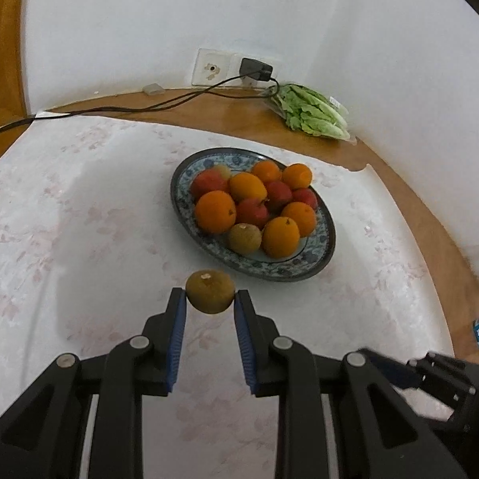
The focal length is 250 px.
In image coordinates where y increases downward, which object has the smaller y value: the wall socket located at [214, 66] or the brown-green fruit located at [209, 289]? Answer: The wall socket.
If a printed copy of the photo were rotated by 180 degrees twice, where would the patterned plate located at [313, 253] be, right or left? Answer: Right.
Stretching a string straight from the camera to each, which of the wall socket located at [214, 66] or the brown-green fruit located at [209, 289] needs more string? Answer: The wall socket.
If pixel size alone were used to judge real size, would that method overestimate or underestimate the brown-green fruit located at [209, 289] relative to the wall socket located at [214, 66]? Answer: Overestimate.
